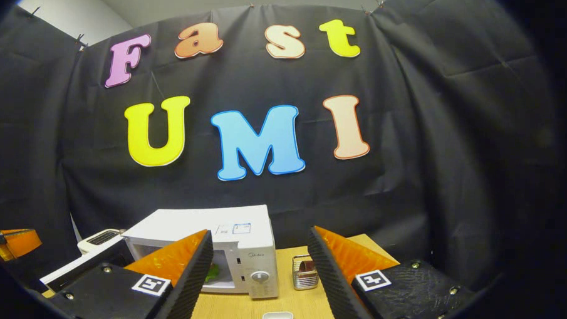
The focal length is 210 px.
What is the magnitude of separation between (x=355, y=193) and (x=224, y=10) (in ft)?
3.765

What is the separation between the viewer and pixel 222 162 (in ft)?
2.366

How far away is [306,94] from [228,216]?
0.594 meters

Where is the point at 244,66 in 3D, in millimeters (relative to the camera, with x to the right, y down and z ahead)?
(-152, -428, 727)

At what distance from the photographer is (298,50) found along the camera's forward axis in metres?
0.768

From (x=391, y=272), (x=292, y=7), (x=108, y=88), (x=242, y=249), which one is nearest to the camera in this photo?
(x=391, y=272)

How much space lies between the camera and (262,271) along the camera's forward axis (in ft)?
1.338

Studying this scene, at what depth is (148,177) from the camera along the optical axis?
663 millimetres

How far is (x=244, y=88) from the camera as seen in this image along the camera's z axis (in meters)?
0.731

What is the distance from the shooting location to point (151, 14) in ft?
3.823

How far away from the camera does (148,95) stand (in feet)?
2.129

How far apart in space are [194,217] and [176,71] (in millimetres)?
650

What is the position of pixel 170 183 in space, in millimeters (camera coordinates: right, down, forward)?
(-433, 114, 683)

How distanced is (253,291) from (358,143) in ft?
2.353

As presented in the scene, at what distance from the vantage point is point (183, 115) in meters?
0.686

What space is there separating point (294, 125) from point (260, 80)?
24.8cm

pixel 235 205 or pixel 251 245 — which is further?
pixel 235 205

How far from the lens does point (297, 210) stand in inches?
30.09

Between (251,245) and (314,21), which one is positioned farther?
(314,21)

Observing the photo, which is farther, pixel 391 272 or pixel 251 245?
pixel 251 245

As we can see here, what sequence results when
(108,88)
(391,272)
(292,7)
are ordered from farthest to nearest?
(292,7) > (108,88) > (391,272)

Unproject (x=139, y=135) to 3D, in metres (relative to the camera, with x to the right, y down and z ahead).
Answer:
(-0.571, -0.101, 0.646)

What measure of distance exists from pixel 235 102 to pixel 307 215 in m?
0.573
